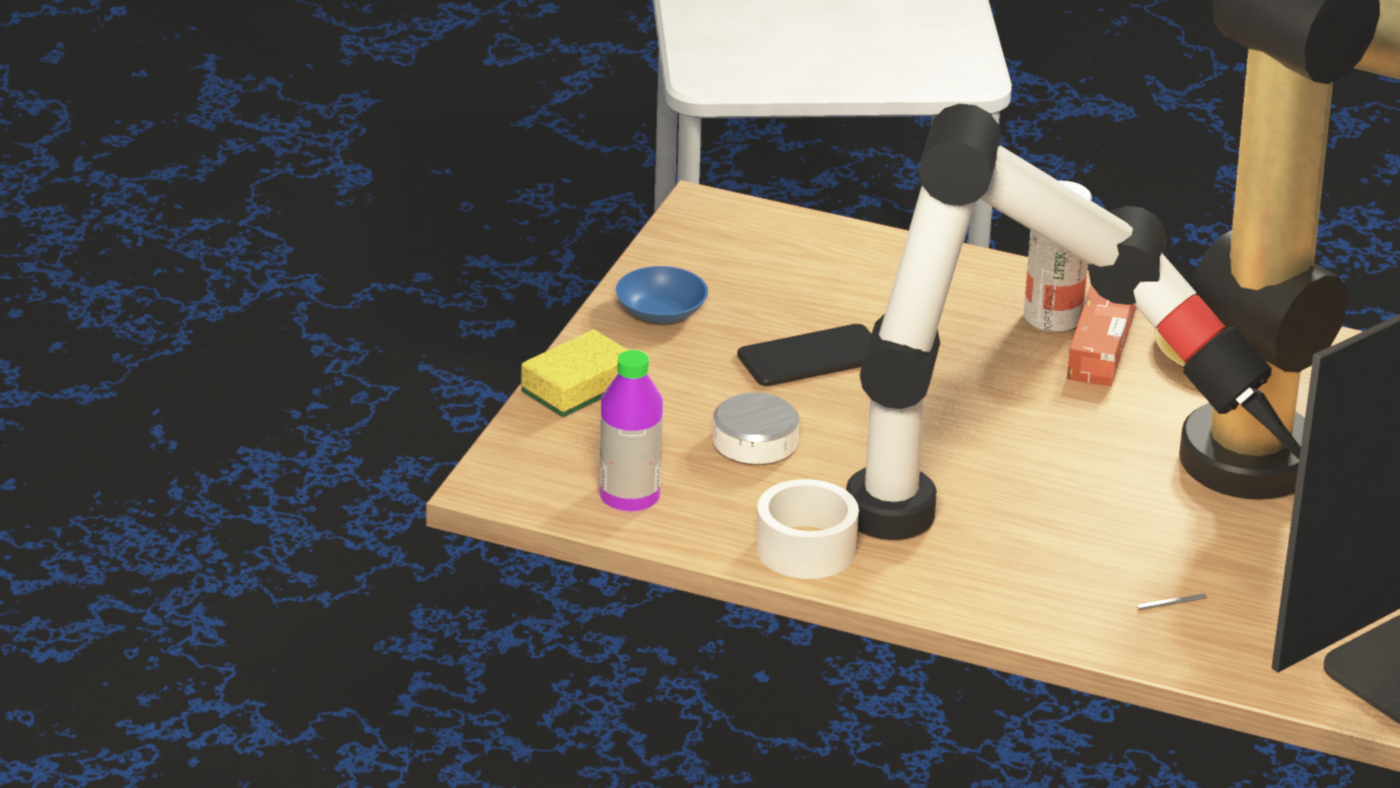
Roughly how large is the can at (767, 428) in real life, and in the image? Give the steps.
Real span ≈ 8.3 cm
Endpoints: (713, 426), (798, 430)
Span in pixels = sqrt((798 - 713)^2 + (430 - 426)^2) = 85 px
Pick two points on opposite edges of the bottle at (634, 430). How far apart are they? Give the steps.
Real span ≈ 5.7 cm
Endpoints: (601, 429), (661, 431)
Span in pixels = sqrt((661 - 601)^2 + (431 - 429)^2) = 60 px
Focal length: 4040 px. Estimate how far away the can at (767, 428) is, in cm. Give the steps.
Distance from the camera = focal length * real span / span in pixels = 4040 * 8.3 / 85 = 394.5 cm
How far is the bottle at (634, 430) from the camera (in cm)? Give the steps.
Distance from the camera = focal length * real span / span in pixels = 4040 * 5.7 / 60 = 383.8 cm
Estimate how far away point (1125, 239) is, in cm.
378.2
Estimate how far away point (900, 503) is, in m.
3.86
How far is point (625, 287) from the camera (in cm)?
420.0
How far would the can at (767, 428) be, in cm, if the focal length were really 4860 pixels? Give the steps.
Distance from the camera = focal length * real span / span in pixels = 4860 * 8.3 / 85 = 474.6 cm
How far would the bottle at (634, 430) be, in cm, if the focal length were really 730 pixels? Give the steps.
Distance from the camera = focal length * real span / span in pixels = 730 * 5.7 / 60 = 69.3 cm
